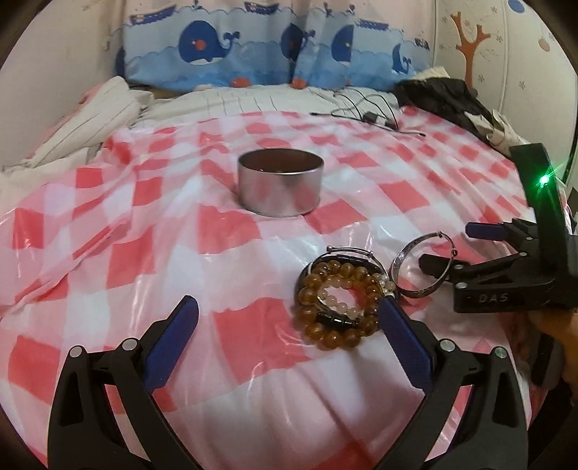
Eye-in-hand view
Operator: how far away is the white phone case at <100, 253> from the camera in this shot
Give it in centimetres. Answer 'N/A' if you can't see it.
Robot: N/A
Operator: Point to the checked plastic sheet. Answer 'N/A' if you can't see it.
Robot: <144, 253>
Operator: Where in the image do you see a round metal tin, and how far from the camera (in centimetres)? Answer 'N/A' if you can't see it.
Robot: <280, 186>, 22 centimeters
